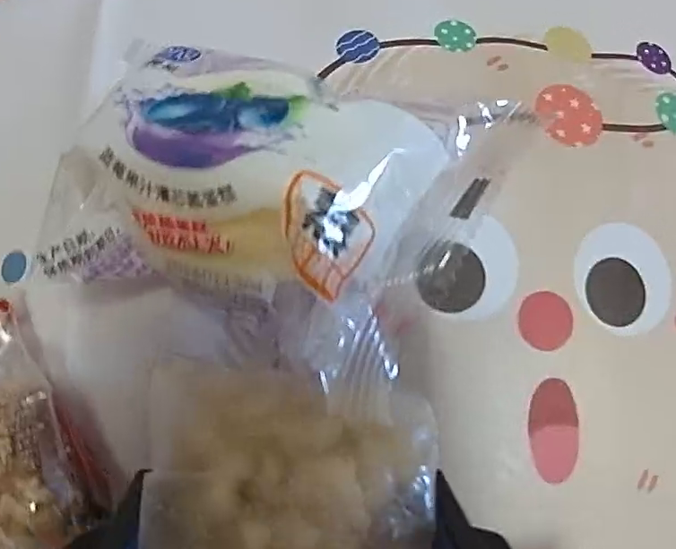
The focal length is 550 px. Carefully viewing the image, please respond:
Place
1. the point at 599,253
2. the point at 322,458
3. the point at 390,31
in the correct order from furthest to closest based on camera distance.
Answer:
1. the point at 390,31
2. the point at 599,253
3. the point at 322,458

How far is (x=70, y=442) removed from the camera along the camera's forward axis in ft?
0.36

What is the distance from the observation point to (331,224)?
3.57 inches

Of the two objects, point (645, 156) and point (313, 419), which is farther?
point (645, 156)

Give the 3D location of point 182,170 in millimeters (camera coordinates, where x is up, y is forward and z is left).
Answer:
(19, 96, 28)

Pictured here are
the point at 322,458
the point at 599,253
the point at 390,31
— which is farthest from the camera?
the point at 390,31

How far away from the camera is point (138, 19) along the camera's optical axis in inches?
6.49

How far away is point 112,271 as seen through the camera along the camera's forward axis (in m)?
0.12

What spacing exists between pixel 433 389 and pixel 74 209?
0.09 metres

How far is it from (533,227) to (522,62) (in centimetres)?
5.2

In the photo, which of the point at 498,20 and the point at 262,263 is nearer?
the point at 262,263

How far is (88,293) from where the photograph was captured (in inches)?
5.59

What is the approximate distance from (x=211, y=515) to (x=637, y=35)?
7.12 inches

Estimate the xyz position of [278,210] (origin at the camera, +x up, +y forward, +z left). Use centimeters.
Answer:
(1.1, 9.5, 1.0)

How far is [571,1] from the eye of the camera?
0.15 metres

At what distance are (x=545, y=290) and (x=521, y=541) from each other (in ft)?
0.20

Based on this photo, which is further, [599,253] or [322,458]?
[599,253]

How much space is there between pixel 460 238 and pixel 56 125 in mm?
130

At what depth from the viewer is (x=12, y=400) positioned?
0.11m

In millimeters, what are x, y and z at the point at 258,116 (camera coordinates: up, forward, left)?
(30, 99, 14)

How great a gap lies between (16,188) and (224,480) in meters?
0.12

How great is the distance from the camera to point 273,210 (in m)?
0.10

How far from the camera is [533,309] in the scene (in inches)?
5.12
